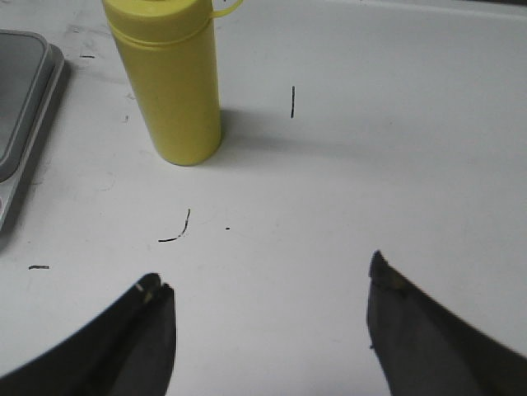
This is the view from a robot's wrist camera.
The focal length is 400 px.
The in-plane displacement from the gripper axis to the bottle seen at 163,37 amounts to 5.9cm to the left and 7.0cm up.
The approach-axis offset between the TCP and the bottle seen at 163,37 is 14.5cm.
